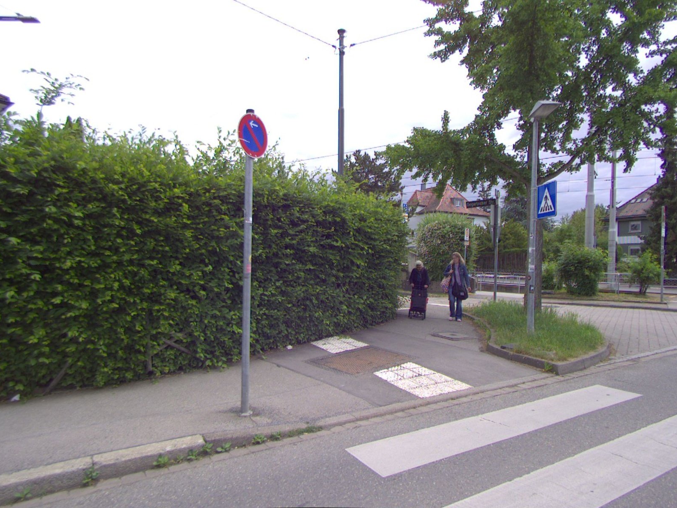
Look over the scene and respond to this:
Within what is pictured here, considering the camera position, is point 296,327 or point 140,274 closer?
point 140,274

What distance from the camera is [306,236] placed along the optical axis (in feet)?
22.6

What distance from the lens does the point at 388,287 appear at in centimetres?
953

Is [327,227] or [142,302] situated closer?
[142,302]

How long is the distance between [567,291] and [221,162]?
18011 mm

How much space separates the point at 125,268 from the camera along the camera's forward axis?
15.4 feet

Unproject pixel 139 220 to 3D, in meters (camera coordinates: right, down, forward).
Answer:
(-2.37, -0.38, 4.85)

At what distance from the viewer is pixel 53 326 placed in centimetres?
425

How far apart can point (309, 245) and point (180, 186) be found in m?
2.45

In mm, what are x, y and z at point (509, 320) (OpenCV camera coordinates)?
(3576, 1341, 8944)

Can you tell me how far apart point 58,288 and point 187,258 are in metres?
1.46

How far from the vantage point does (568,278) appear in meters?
19.4

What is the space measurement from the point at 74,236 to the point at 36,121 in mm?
1517

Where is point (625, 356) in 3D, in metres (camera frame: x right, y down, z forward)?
(4.78, 1.64, 7.19)

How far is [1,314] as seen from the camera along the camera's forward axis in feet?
13.1

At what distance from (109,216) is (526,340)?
6.23m

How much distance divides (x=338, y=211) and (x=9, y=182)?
4.66 meters

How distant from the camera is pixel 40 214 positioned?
166 inches

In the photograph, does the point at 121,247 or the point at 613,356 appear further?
the point at 613,356

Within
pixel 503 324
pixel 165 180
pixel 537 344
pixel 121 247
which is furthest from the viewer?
pixel 503 324

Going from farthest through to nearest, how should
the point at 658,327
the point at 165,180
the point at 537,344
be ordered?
the point at 658,327 → the point at 537,344 → the point at 165,180

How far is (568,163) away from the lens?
10310 mm

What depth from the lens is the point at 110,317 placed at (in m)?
4.59
